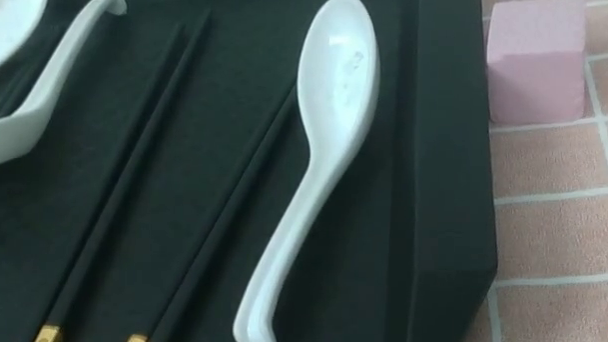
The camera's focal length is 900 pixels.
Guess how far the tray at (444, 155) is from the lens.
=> 32.6 centimetres from the camera.
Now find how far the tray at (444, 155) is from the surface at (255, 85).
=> About 11.7 centimetres, straight-line.
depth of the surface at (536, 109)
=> The surface at (536, 109) sits about 36.4 centimetres away.
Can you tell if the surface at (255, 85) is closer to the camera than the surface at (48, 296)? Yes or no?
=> no
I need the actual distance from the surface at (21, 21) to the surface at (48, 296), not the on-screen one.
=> About 18.9 centimetres, straight-line.
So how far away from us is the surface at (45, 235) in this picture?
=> Somewhere near 36.2 centimetres.
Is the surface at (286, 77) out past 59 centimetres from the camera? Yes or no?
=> no
